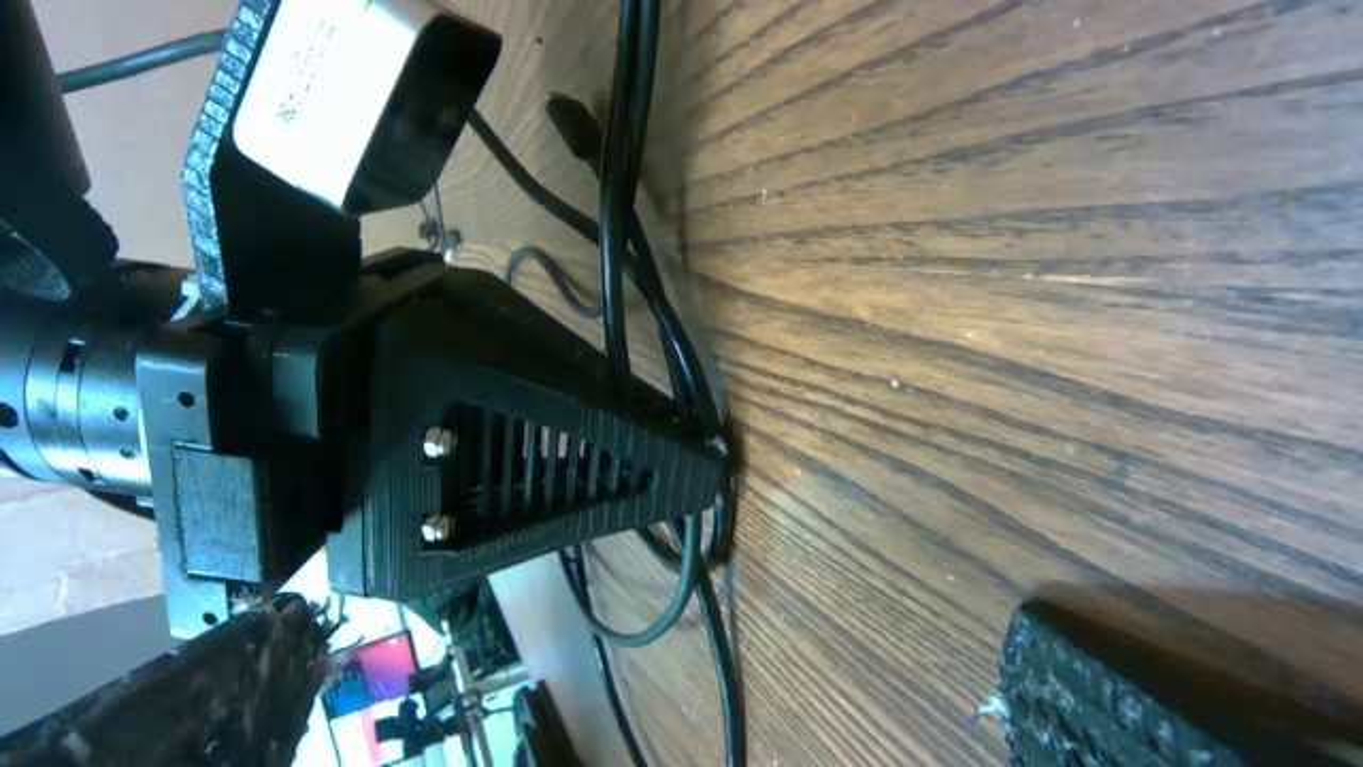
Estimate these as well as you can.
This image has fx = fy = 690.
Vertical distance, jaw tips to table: 45 millimetres.
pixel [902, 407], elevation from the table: 0 millimetres.
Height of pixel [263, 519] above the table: 99 millimetres.
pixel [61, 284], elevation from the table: 134 millimetres.
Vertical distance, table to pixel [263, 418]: 95 millimetres.
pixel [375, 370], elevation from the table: 75 millimetres.
